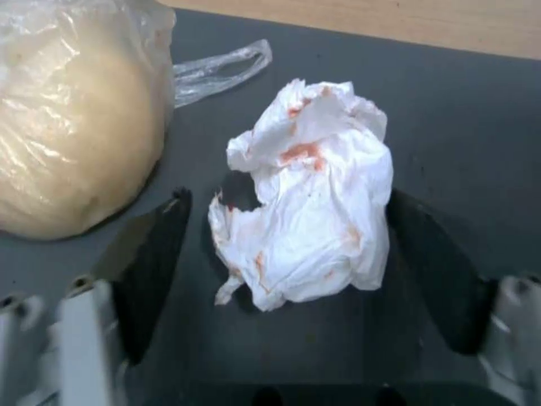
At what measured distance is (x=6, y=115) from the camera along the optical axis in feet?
0.289

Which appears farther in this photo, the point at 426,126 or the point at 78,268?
the point at 426,126

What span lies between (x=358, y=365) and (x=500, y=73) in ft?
0.646

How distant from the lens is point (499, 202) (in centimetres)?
13.7

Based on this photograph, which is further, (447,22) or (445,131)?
(447,22)

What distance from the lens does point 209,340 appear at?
0.102 metres

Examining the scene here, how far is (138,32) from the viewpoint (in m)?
0.112

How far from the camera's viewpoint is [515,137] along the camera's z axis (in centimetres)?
16.1

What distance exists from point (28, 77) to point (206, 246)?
0.075 m

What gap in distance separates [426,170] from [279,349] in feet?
0.346

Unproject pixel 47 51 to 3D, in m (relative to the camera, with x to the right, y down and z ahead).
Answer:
(-0.074, -0.038, 0.090)

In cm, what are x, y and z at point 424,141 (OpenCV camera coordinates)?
(8.7, -2.7, 15.5)

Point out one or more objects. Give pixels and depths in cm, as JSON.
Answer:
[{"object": "crumpled white tissue", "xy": [315, 203], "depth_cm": 10.0}, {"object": "beige ball", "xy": [73, 124], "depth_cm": 9.6}]

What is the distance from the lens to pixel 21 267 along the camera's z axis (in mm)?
111

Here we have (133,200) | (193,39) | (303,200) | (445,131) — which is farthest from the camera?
(193,39)

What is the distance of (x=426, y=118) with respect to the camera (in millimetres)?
165

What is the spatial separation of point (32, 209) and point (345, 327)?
12.3cm

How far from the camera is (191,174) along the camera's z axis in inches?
5.33
